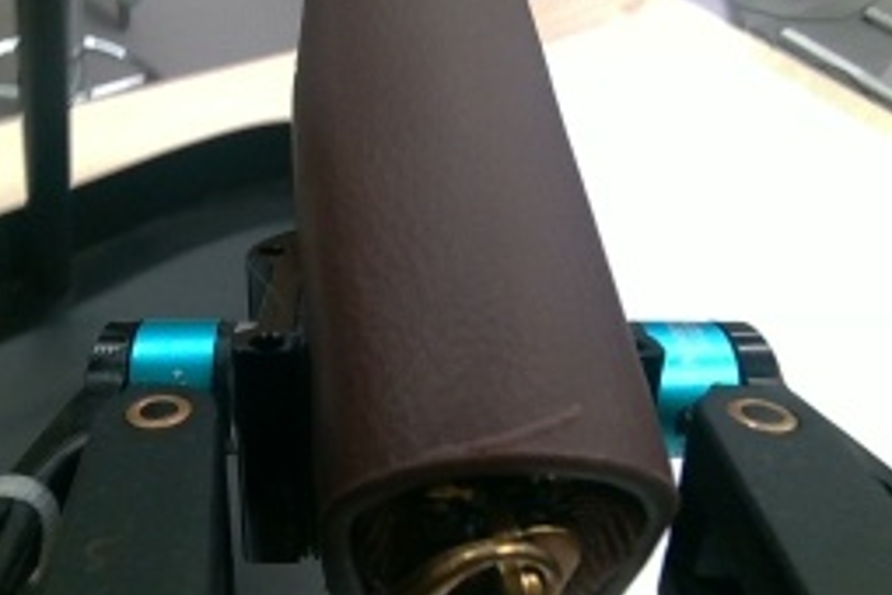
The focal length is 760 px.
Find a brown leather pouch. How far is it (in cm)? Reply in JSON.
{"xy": [498, 495], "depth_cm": 7.2}
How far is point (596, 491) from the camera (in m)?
0.072
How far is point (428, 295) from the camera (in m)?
0.078
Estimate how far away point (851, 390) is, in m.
0.304
